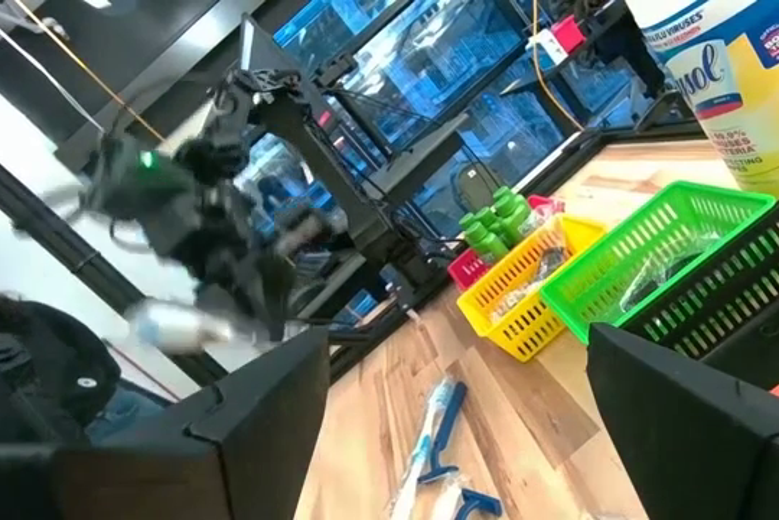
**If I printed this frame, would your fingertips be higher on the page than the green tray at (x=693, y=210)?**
No.

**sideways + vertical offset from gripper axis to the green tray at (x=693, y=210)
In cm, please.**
Move 21.6 cm to the right and 4.1 cm down.

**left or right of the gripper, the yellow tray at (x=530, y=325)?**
From what I can see, right.

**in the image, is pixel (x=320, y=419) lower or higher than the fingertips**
Pixel (x=320, y=419) is lower in the image.

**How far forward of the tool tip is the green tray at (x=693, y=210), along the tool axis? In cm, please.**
Estimated 28.5 cm.

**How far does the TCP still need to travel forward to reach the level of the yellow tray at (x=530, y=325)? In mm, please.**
Roughly 287 mm.

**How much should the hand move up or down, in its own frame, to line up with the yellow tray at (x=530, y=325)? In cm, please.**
Move 15.1 cm down.

